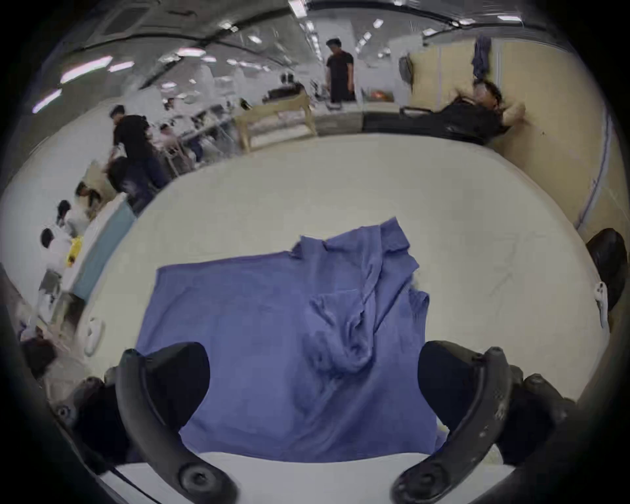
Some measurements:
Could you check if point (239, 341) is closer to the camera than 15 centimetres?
no
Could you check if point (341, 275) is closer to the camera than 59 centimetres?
yes
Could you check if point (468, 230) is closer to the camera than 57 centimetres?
yes
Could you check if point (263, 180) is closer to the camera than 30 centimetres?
no
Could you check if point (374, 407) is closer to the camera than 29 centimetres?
yes
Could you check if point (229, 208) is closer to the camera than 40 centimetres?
no
